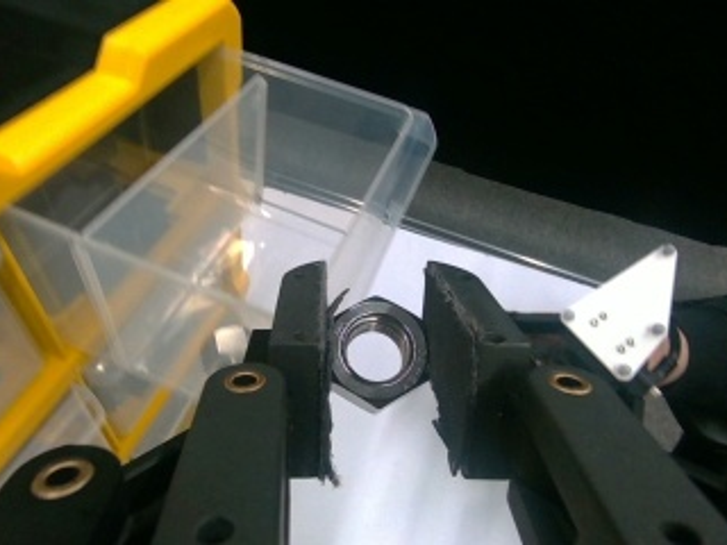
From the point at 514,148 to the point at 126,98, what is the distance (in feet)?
4.625

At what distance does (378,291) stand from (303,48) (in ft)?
3.483

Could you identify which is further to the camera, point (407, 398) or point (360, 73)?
point (360, 73)

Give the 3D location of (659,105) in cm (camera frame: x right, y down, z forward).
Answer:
(71.7, -40.6, 123.4)

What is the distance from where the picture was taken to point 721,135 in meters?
1.258

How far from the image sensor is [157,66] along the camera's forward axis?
0.168m

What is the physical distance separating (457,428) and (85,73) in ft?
0.531

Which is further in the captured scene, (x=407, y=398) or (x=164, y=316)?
(x=407, y=398)

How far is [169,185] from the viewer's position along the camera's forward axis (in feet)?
0.551

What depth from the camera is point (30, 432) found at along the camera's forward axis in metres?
0.177

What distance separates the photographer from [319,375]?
0.079 meters

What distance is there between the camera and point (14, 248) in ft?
0.464

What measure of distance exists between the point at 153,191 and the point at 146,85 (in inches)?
1.53

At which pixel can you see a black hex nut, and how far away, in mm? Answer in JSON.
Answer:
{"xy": [378, 350], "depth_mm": 465}

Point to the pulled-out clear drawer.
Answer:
(307, 171)

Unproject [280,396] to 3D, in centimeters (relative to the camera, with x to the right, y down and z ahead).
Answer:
(-1.1, 1.7, 6.6)

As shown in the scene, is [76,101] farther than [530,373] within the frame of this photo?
Yes

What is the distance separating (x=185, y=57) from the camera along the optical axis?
0.182m

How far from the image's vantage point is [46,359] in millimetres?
183
